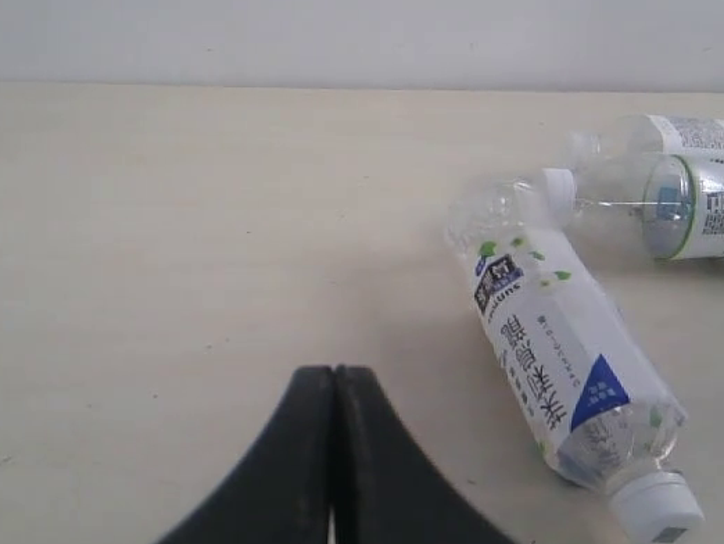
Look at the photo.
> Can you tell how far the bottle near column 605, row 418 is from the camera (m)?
~0.296 meters
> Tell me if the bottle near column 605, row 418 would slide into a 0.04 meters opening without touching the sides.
No
